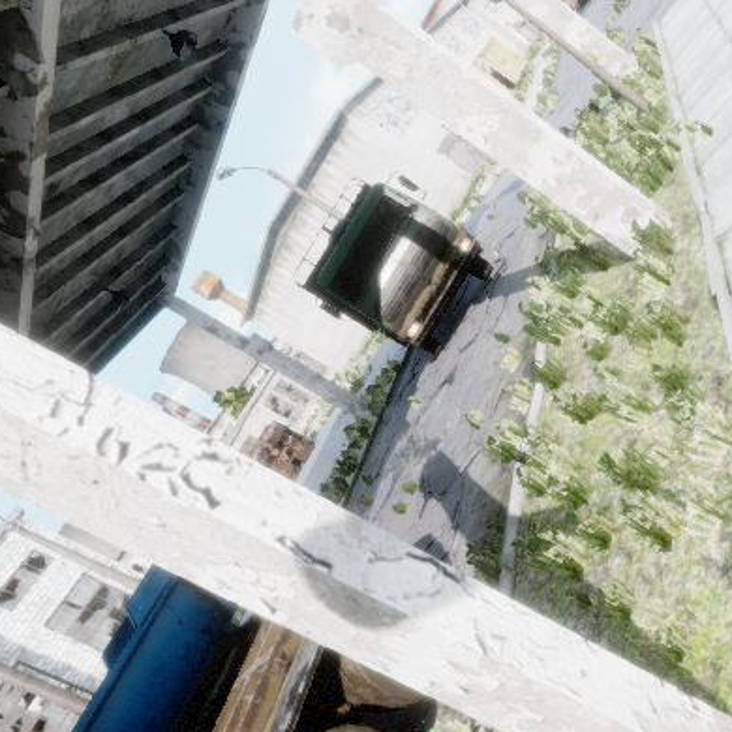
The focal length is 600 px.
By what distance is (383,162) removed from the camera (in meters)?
32.7

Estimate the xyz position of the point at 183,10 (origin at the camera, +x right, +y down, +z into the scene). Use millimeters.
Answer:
(-3318, -6642, 12062)

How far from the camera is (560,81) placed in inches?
977

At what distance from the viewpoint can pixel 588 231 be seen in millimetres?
8924

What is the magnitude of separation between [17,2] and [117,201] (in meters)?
7.01

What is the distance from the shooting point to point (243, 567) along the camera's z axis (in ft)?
8.25

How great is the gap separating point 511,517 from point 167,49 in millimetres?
11568

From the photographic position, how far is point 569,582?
4628 mm

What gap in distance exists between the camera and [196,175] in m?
17.1

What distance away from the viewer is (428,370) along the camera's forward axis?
52.3ft

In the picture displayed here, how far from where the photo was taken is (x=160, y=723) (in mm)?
9271

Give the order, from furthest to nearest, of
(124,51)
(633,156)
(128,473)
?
(124,51)
(633,156)
(128,473)

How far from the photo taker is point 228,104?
1549 centimetres

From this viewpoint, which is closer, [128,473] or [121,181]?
[128,473]

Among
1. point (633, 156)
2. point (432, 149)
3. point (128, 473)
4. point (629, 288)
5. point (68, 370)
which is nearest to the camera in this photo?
point (128, 473)

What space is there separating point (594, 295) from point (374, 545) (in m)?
6.04

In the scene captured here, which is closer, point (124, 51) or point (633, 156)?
point (633, 156)

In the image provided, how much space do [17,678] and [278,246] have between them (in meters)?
25.3

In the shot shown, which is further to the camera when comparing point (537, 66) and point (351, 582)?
point (537, 66)

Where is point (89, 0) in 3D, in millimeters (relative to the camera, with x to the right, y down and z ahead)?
(-3959, -5326, 9609)

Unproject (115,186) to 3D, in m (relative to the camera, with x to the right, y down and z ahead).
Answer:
(-5.49, -3.98, 14.47)

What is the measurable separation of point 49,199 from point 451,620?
1243 cm

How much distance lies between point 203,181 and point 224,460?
16.0m
